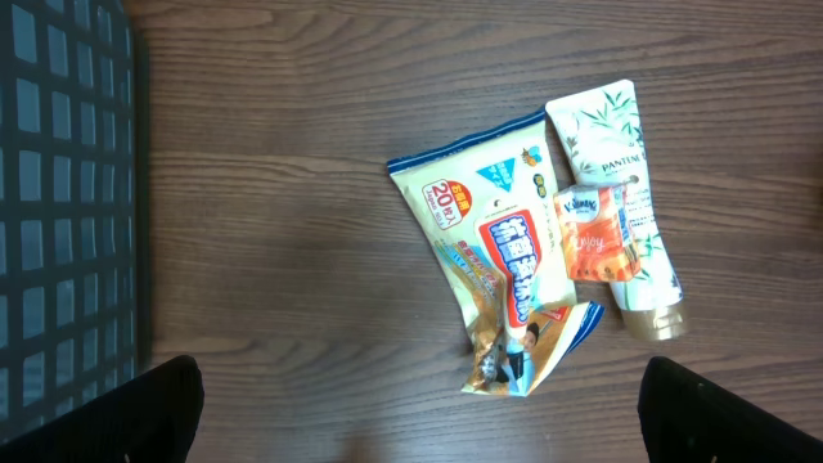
To push the white Pantene tube away from the gripper, which side of it should your hand go on, right or left, as seen from the camera?
Answer: left
When the gripper slides sideways to push the white Pantene tube, which side of the gripper leads, left or right, from the camera's view?
Answer: right
